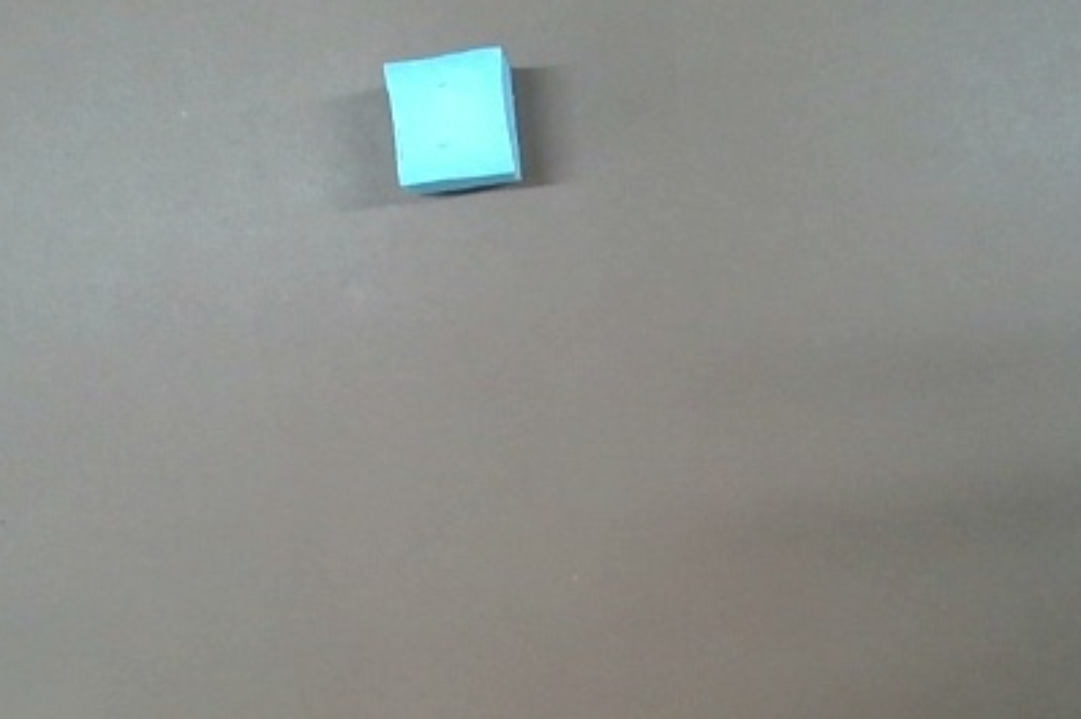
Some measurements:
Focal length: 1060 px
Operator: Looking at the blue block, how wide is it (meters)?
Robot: 0.061
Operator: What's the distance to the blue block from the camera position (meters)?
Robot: 0.523
